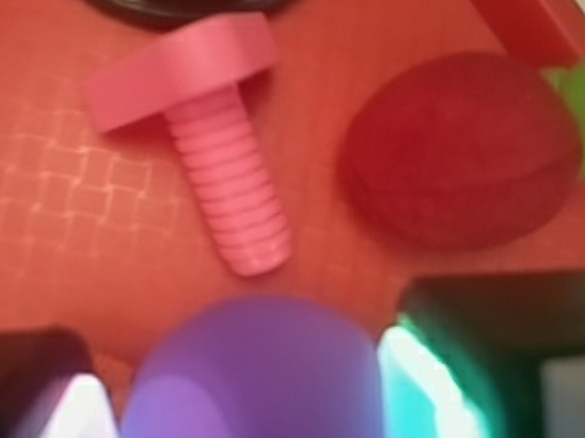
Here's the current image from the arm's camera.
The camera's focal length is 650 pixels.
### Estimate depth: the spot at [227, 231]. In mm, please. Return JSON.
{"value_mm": 149}

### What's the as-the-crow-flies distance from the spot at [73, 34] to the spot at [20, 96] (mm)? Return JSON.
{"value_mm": 22}

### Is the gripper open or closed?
It looks open

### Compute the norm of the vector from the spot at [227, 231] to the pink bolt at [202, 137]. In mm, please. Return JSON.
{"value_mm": 22}

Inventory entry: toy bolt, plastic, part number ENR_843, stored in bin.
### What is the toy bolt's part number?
ENR_843

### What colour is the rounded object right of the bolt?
Dark red

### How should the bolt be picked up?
Grip it gently across the threaded shaft, just below the head, so it doesn't roll away.

